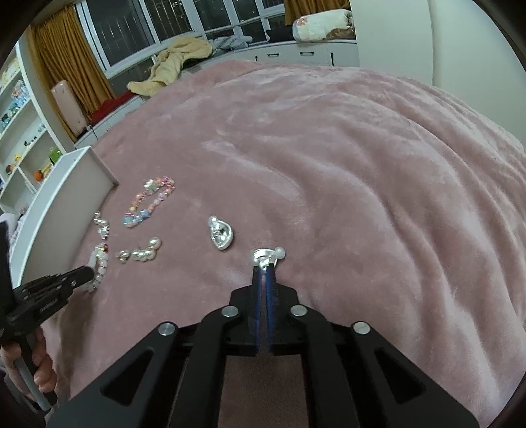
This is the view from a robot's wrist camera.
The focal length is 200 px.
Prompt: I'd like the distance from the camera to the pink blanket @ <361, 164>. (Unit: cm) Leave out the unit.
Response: 16.7

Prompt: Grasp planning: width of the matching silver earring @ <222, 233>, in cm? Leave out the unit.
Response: 1.9

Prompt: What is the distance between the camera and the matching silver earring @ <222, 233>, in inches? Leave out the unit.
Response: 6.5

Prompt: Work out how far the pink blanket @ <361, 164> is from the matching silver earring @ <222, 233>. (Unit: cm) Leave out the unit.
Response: 14.0

